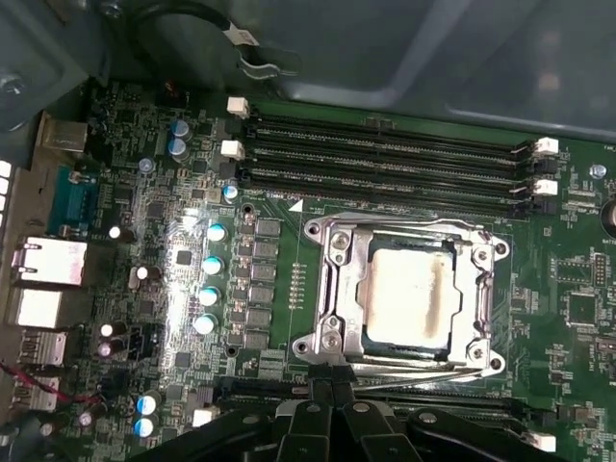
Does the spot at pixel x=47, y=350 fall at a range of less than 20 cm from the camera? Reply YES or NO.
YES.
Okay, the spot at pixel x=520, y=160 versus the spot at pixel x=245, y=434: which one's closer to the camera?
spot at pixel x=245, y=434
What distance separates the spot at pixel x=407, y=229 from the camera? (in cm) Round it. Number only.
19
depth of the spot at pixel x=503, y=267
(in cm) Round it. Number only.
19
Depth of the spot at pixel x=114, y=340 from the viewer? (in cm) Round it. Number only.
17
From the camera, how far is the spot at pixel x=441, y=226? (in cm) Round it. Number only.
19
